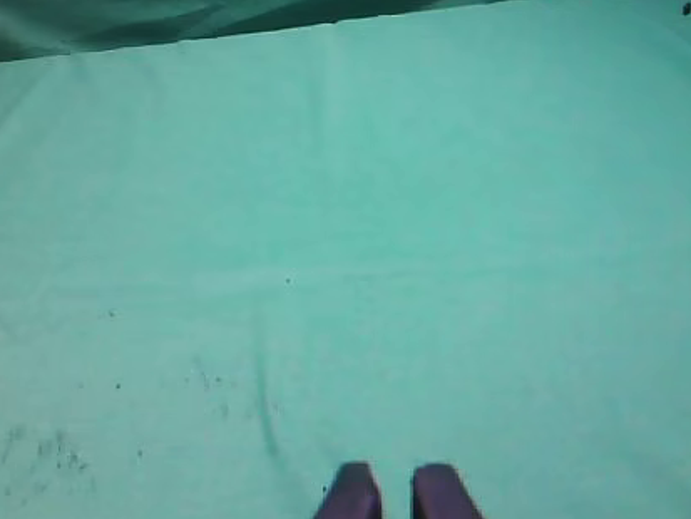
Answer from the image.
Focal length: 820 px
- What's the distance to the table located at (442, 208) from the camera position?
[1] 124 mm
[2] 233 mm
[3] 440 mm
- [3] 440 mm
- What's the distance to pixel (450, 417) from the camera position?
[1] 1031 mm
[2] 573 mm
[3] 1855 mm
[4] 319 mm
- [4] 319 mm
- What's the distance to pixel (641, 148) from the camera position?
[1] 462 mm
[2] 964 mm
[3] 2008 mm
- [1] 462 mm
